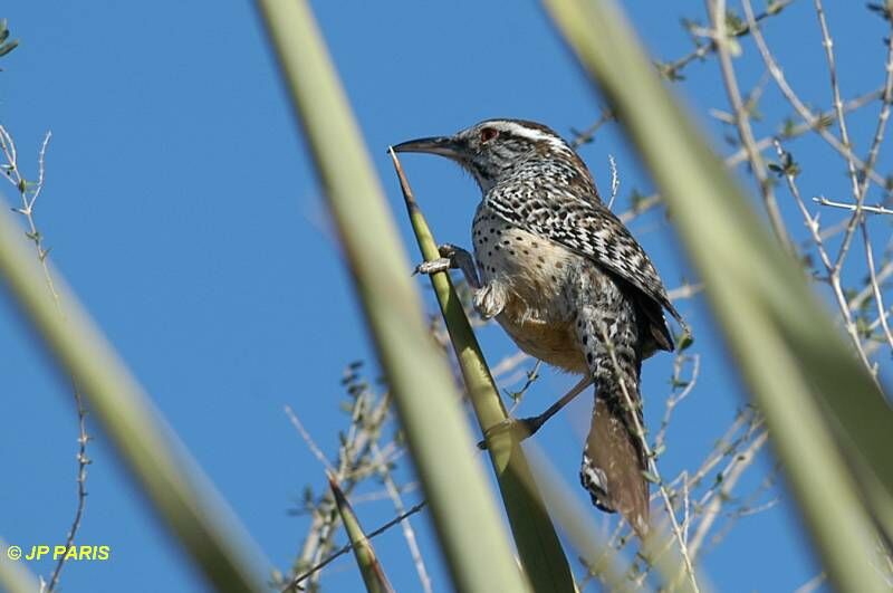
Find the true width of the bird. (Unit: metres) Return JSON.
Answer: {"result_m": 0.056}
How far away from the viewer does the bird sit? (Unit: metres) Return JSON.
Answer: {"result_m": 0.628}
